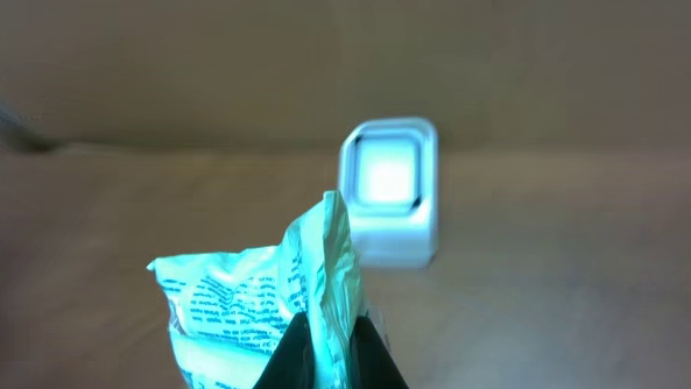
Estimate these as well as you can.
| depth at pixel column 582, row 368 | 31 centimetres |
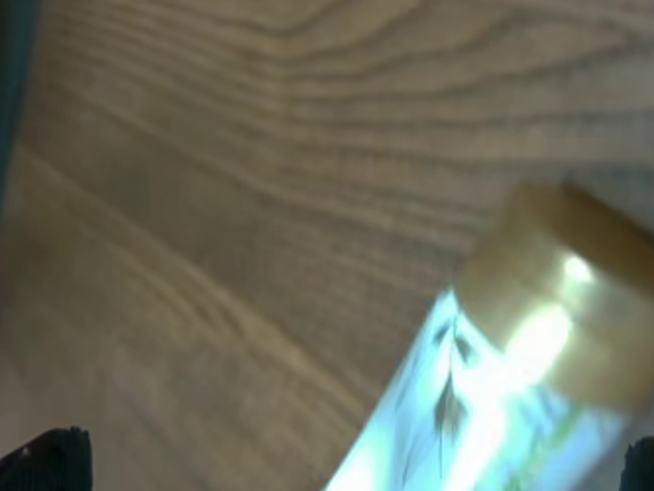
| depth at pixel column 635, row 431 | 16 centimetres |
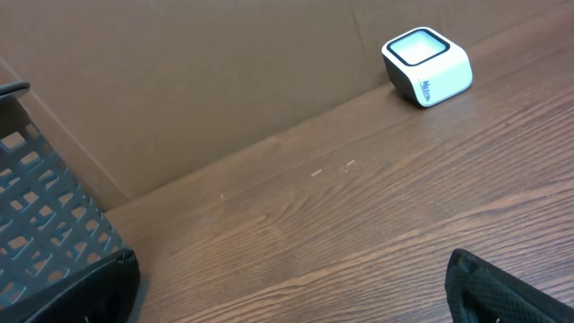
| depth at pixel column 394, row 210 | 32 centimetres |
